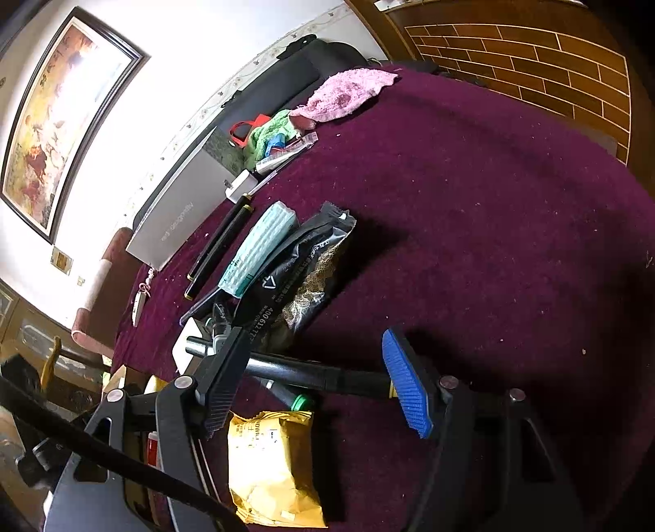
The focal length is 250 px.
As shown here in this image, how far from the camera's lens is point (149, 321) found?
400mm

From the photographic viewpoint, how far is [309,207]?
0.242 m

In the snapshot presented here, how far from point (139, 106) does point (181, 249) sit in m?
1.467

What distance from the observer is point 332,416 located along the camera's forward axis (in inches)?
4.89

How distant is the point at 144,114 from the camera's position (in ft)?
3.698

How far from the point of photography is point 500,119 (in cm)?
14.2

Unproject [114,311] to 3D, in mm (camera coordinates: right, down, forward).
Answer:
(-1250, 264, 1195)

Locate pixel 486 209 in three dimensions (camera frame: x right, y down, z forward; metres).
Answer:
(0.105, -0.036, 0.125)

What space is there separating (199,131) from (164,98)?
0.364 m

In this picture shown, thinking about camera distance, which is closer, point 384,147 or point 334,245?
point 334,245

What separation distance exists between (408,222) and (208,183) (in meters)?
0.352

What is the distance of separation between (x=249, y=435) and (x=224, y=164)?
1.296 ft

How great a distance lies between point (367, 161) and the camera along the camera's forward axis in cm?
22.3

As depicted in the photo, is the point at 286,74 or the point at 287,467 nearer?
the point at 287,467

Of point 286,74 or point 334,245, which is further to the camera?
point 286,74

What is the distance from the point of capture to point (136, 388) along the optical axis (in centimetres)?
27.4

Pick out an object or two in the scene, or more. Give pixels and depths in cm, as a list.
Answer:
- black packet [302, 270]: 16.3 cm
- yellow packet [274, 462]: 9.9 cm

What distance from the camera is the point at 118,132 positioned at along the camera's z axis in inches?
44.54
